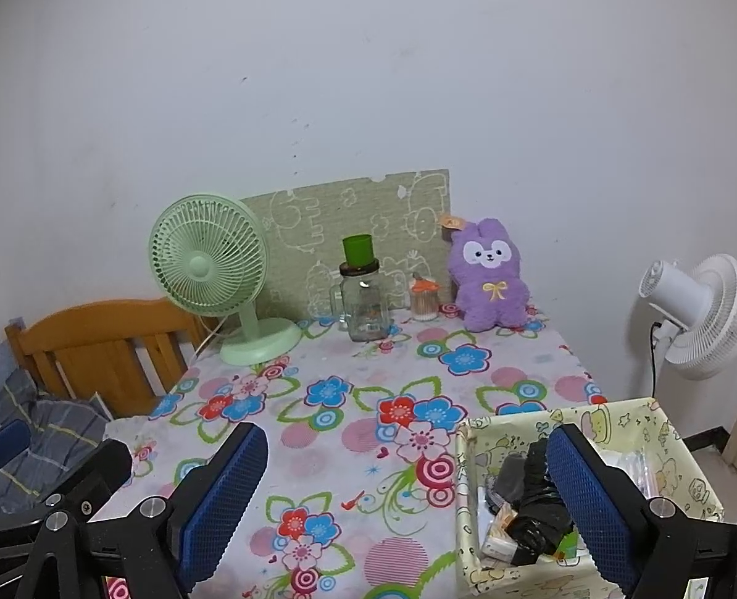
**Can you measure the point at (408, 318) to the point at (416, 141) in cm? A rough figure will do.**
Best guess: 35 cm.

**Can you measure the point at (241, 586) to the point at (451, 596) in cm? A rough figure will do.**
Best guess: 19 cm.

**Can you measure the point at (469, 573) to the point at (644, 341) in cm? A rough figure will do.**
Best guess: 90 cm.

